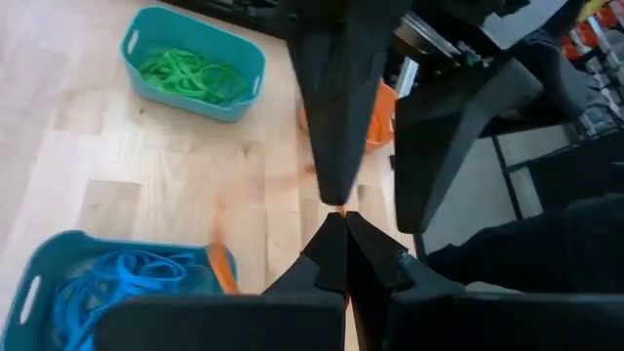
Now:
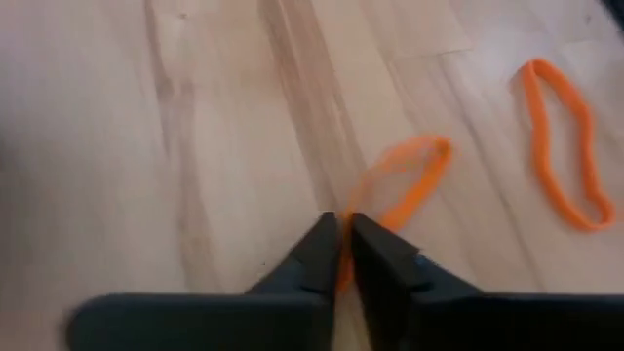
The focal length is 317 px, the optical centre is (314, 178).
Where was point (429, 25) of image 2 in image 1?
hidden
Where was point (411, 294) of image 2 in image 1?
on the gripper
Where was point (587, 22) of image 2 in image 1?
hidden
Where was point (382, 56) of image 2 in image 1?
hidden
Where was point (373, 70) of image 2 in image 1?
hidden
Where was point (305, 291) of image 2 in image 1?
on the gripper
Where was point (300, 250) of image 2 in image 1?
on the gripper
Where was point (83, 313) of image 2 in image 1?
on the gripper
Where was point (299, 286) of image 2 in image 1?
on the gripper
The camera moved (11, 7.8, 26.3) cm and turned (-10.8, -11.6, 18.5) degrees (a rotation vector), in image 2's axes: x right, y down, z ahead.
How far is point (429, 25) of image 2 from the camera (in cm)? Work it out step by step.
Match in image 1: hidden, so can't triangulate
Depth by eye ≈ 14.1 cm
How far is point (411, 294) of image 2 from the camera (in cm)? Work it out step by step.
Match in image 1: it moves with the camera, so can't triangulate
Depth by eye ≈ 5.8 cm
